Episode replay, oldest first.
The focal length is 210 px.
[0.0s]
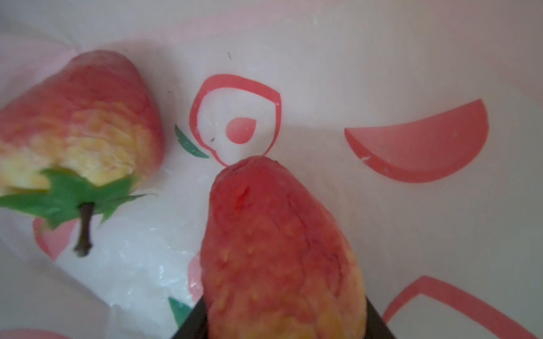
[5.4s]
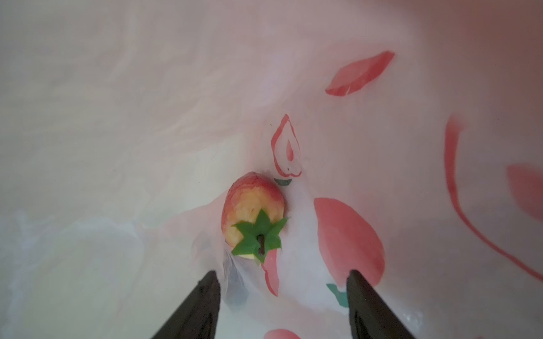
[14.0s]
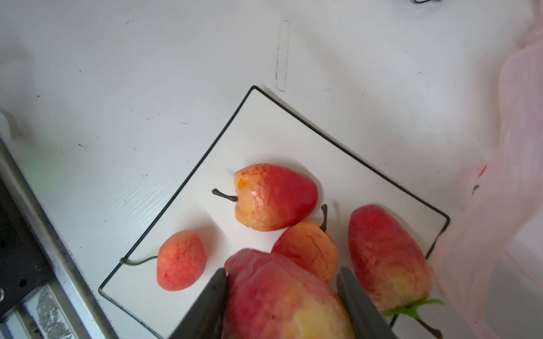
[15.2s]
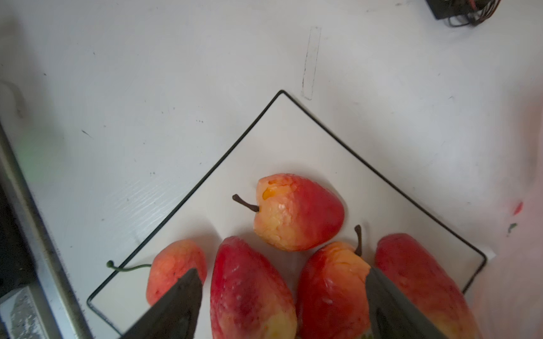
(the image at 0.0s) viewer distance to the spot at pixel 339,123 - 11.0 centimeters.
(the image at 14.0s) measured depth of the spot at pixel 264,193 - 16.3 centimeters.
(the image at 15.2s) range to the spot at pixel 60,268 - 19.1 centimeters.
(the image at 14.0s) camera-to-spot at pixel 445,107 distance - 22.4 centimeters.
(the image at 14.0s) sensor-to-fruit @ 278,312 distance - 6.6 centimeters.
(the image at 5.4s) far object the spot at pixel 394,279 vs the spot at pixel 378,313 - The spot at pixel 394,279.
